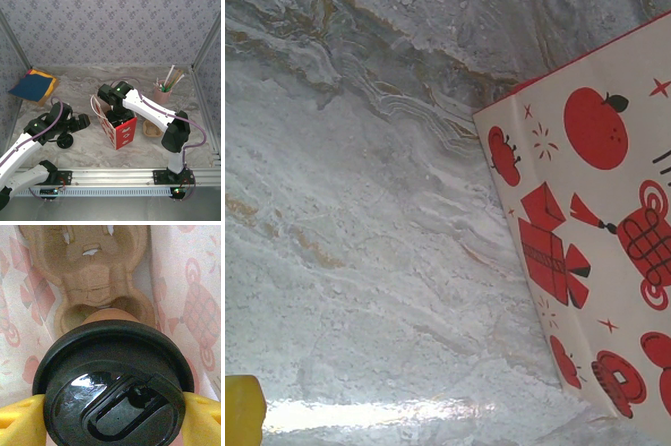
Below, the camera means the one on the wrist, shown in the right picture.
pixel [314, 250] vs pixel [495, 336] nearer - Pixel [314, 250]
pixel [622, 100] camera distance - 18.1 cm
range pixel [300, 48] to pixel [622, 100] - 17.4 cm
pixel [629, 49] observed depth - 16.9 cm
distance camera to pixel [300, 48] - 25.0 cm
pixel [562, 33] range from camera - 32.0 cm
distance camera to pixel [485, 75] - 29.5 cm
